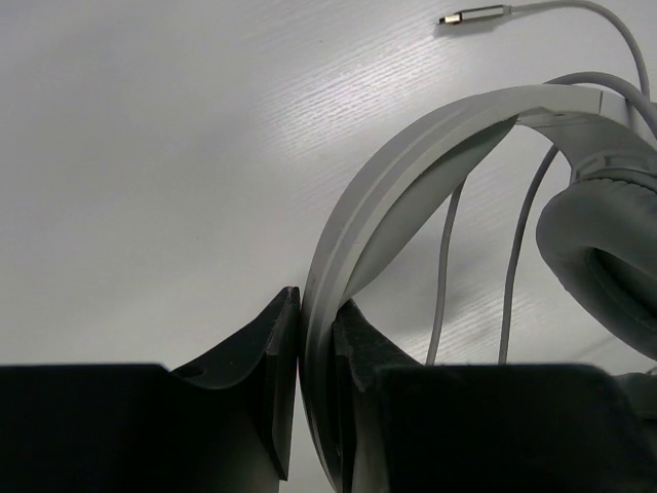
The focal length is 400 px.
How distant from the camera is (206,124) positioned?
29.9cm

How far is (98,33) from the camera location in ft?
0.949

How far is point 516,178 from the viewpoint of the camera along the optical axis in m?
0.318

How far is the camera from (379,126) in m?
0.309

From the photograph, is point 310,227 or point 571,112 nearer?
point 571,112

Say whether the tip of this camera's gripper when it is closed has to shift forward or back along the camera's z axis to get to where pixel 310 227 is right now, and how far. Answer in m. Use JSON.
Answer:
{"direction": "forward", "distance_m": 0.159}

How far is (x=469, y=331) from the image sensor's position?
32.3 cm

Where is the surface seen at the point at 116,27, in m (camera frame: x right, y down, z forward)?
(-0.157, -0.164, 0.290)

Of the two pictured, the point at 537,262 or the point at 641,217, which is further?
the point at 537,262

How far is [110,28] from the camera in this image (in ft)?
0.950

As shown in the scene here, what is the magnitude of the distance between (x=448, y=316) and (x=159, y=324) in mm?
225

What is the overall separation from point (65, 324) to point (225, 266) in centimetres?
12.7

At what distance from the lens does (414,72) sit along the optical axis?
1.011 ft

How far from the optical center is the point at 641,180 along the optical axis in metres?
0.142

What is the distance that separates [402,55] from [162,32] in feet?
0.591

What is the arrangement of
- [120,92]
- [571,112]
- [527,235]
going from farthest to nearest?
[527,235] → [120,92] → [571,112]

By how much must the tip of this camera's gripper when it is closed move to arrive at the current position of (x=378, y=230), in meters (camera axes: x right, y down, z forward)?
(0.020, -0.023, -0.028)

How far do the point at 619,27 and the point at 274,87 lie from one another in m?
0.277

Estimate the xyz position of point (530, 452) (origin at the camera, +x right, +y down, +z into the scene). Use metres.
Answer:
(0.014, 0.014, 0.029)

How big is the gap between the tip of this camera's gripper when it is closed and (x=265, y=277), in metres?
0.166

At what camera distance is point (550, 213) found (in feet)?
0.580

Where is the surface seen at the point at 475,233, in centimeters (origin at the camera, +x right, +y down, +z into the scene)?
(11.5, -1.5, 31.9)

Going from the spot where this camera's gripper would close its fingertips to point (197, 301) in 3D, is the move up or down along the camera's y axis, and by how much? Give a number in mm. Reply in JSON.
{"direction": "down", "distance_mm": 21}

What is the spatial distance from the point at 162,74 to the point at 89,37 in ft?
0.187

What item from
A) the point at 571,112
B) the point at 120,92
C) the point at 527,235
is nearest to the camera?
the point at 571,112

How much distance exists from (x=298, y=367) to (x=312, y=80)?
0.796 feet

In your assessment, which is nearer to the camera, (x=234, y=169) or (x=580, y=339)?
(x=234, y=169)
